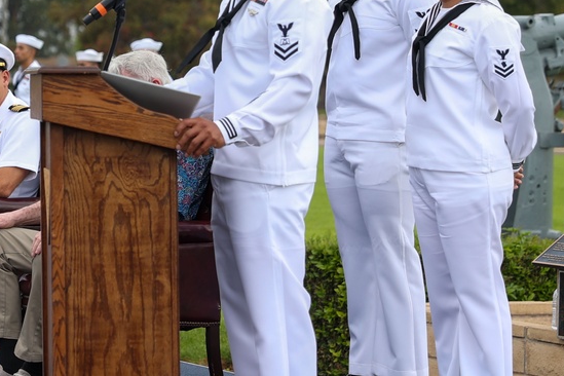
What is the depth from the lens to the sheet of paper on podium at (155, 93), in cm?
823.4
